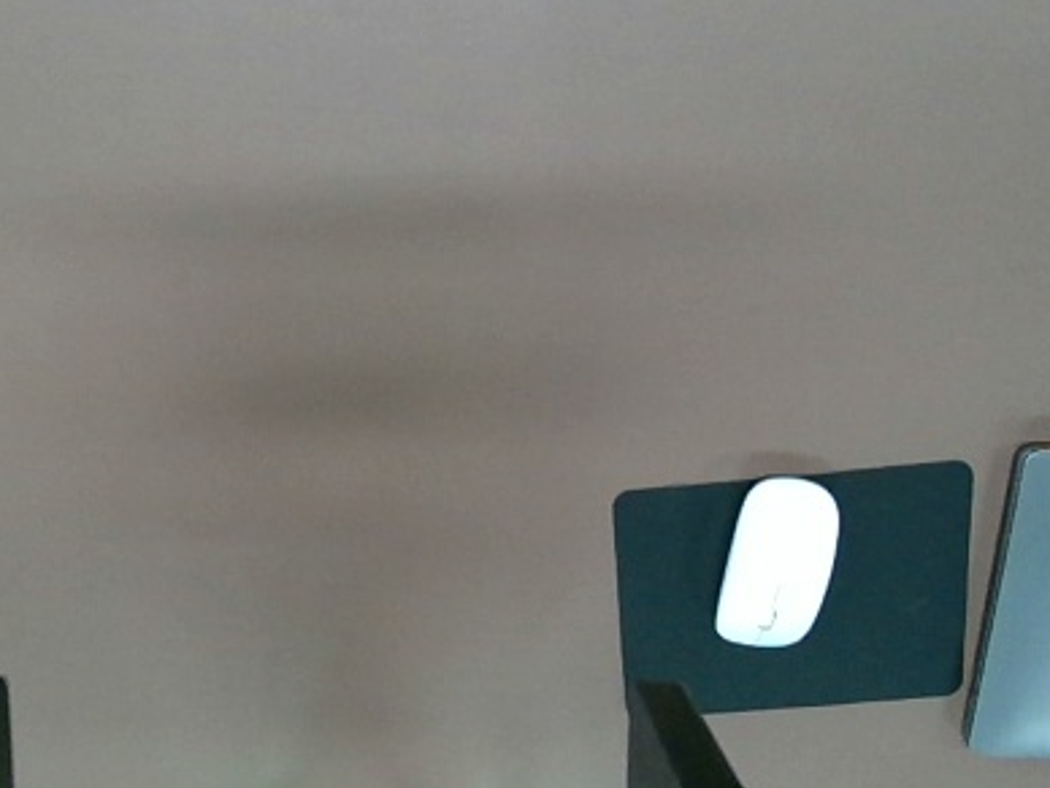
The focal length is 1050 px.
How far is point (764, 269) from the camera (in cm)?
56.9
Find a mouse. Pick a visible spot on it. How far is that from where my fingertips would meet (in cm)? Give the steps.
Where the fingertips would meet: pixel (321, 703), depth ≈ 16.4 cm
Mouse: pixel (791, 518), depth ≈ 59.6 cm
Forward = object depth − fingertip depth = 59.6 − 16.4 = 43.2 cm
Right of the fingertips ≈ 24.1 cm
Down from the fingertips ≈ 5.8 cm
Total distance = √(forward² + right² + down²) = √(43.2² + 24.1² + 5.8²) = 49.8 cm
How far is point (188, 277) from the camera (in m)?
0.587
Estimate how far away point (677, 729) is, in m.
0.132
